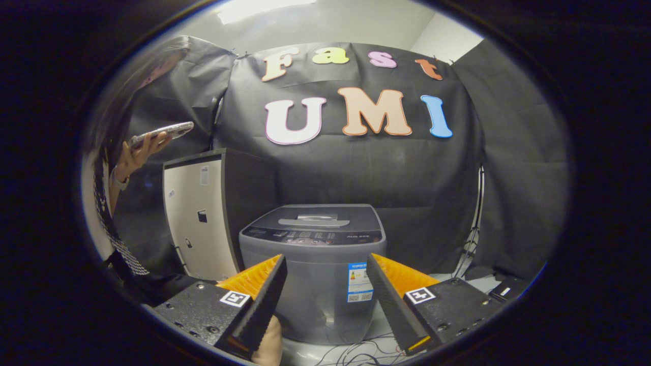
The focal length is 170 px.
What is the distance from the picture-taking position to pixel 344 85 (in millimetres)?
667

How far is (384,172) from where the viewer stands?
67.7 centimetres

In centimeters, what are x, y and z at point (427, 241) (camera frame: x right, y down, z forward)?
(49.0, 30.1, 69.9)

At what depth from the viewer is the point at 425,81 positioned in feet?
2.159

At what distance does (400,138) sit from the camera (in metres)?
0.671

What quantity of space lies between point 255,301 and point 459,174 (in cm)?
95.0

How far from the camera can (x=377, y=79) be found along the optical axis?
26.21 inches

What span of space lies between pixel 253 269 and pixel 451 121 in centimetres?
104.4

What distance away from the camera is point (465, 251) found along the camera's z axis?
2.305ft

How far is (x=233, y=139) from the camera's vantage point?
0.684 meters

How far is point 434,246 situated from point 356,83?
1037 millimetres

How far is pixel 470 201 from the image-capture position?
678 mm

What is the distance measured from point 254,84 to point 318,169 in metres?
0.702

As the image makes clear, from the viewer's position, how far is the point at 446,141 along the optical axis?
0.666m

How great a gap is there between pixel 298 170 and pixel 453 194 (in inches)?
30.33

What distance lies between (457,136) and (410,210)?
0.550 metres

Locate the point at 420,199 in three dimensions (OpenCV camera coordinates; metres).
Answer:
(0.416, 0.052, 0.683)

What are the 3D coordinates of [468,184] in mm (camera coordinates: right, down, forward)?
(748, -30, 674)
